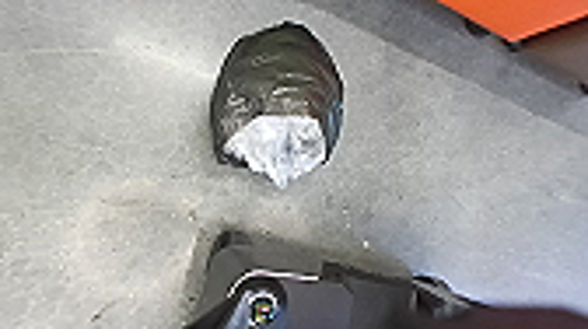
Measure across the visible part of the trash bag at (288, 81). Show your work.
Real size ≈ 33.7 cm
Endpoints: (252, 171), (309, 32)
Apparent size = √((309 − 252)² + (171 − 32)²) = 150 px
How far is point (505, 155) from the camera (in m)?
1.162
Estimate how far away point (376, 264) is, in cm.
94.3
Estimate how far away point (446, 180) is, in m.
1.055
